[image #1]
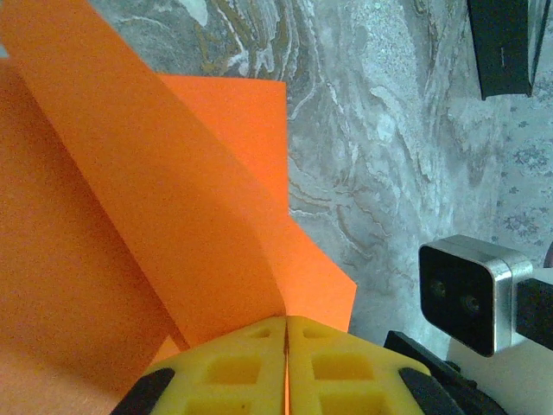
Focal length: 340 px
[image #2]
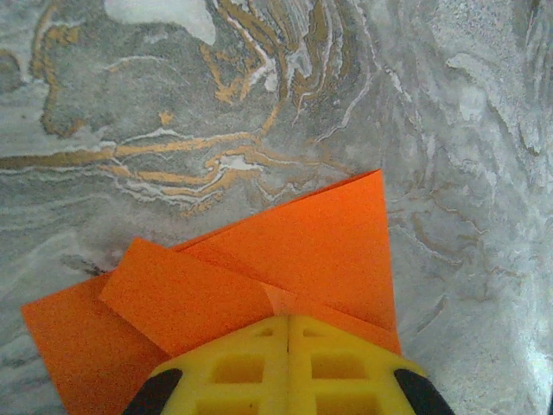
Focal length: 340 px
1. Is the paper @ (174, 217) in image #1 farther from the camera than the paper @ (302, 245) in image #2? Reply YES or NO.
NO
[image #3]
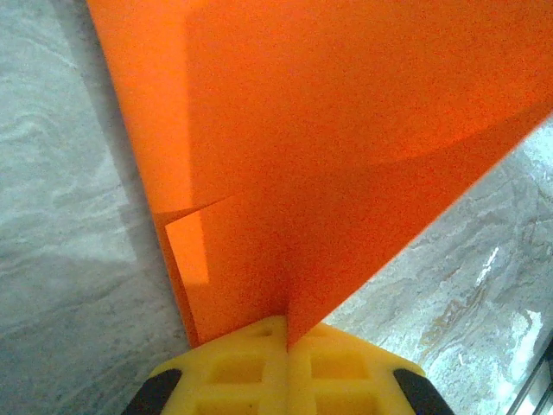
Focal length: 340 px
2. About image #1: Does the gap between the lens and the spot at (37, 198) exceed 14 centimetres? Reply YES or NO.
NO
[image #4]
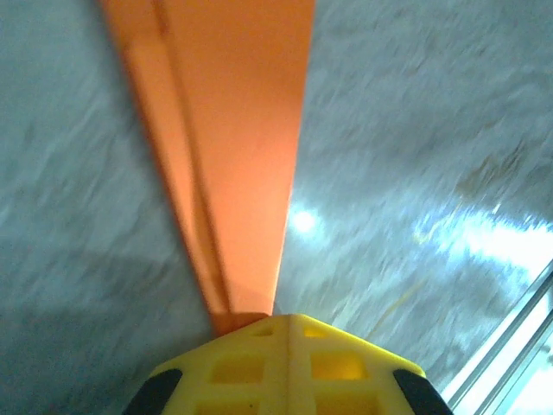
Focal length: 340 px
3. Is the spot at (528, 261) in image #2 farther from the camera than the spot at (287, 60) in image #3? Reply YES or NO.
YES
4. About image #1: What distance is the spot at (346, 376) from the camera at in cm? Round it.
7 centimetres
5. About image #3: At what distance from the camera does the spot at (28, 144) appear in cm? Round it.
6 centimetres
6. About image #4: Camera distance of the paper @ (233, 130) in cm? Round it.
7 centimetres
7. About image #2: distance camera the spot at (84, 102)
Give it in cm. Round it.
6 centimetres
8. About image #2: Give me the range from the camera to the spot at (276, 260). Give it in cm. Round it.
9 centimetres
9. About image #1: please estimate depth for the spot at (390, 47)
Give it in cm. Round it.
18 centimetres
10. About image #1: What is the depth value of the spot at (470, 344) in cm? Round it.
15 centimetres
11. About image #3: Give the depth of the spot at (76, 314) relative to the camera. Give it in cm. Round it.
7 centimetres
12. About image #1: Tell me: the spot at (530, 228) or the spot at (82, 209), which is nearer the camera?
The spot at (82, 209)
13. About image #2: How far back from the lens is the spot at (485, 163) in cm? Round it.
16 centimetres
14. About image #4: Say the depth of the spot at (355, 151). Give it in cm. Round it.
10 centimetres
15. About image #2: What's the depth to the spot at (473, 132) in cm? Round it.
15 centimetres
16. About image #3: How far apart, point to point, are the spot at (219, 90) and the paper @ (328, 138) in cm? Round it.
3 centimetres
